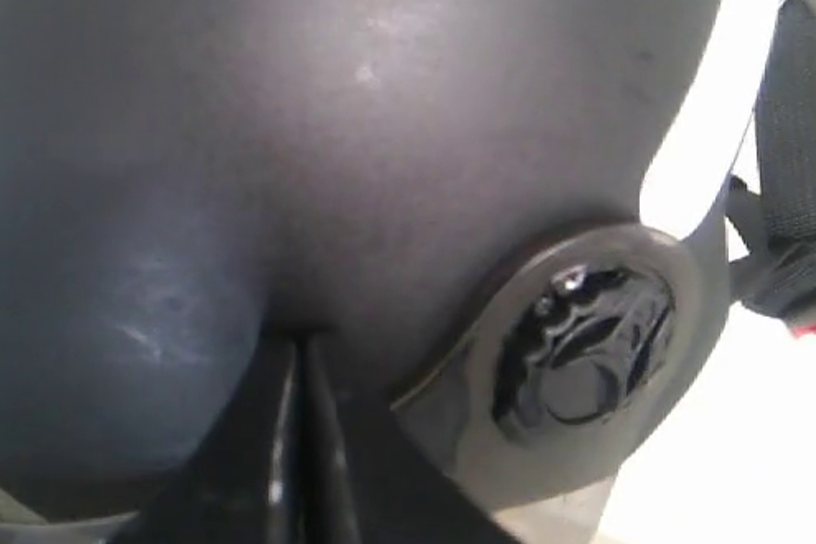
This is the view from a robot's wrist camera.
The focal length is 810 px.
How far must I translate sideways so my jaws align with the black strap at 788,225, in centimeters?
It's 12.2 centimeters to the right.
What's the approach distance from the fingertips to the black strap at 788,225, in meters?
0.086 meters more.
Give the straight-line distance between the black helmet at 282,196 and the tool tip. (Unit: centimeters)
Something like 3.1 centimeters.
